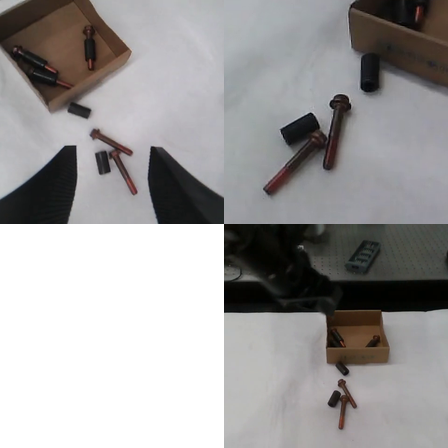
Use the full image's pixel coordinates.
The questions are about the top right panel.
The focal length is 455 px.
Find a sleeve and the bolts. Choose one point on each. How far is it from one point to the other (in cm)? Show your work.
Sleeve: at (299, 128), depth: about 41.6 cm
Bolts: at (293, 163), depth: about 40.6 cm
Difference across the image: about 3.3 cm
Depth difference = 41.6 - 40.6 = 1.0 cm
Straight-line distance = sqrt(difference across the image^2 + depth difference^2) = sqrt(3.3^2 + 1.0^2) = 3.4 cm
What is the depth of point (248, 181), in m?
0.418
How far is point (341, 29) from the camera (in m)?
0.482
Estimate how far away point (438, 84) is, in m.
0.427
